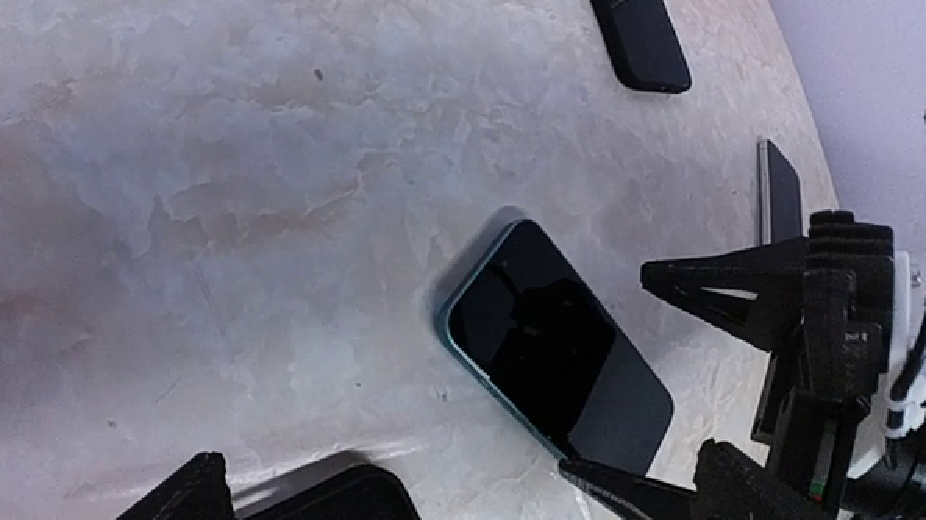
Query: Where is the black phone case at pixel (630, 8) relative to my fingertips, in my own frame (cm)? No need to be exact. Use signs: + is right and down and forward.
Result: [12, -6, 30]
